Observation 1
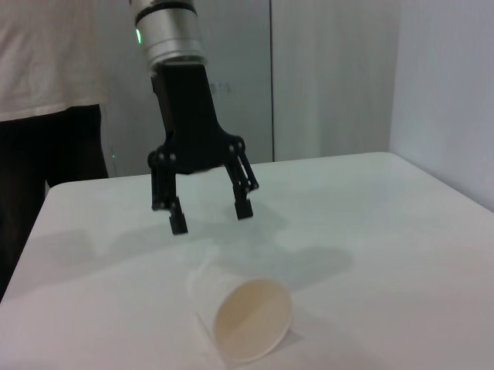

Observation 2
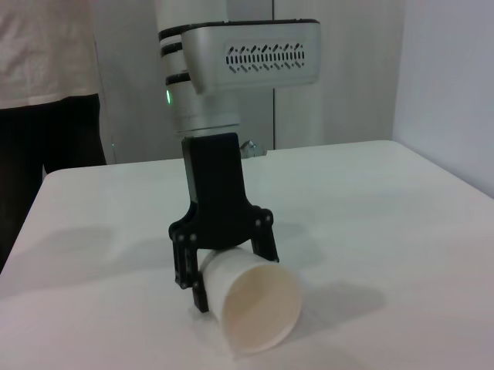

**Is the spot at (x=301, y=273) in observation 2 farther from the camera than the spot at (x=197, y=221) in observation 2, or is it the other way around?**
The spot at (x=301, y=273) in observation 2

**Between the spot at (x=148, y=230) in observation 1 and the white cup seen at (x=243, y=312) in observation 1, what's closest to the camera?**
The white cup seen at (x=243, y=312) in observation 1

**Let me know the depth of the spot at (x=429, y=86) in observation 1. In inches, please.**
About 29.9 inches

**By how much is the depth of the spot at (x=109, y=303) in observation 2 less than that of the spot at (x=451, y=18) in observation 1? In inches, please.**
10.0 inches

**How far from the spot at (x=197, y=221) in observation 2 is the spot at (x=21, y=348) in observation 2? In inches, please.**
About 7.0 inches

